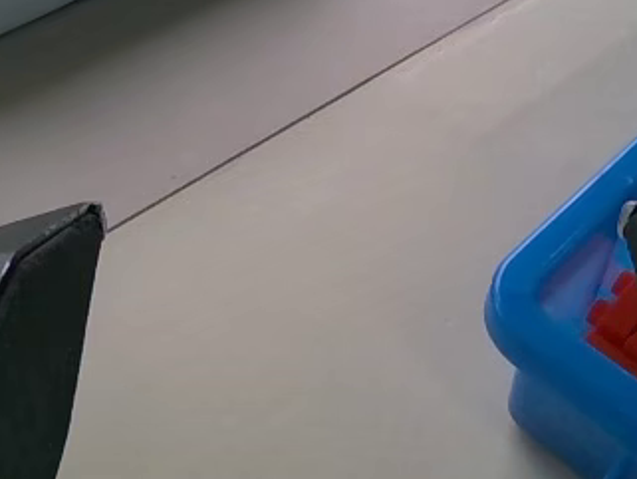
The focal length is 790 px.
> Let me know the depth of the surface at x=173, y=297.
About 9.6 inches
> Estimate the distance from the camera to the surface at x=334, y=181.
About 10.9 inches
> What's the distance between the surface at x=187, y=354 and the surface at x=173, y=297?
About 0.9 inches
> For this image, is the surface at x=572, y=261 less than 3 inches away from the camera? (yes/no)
No
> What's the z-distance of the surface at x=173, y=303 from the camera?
About 9.5 inches
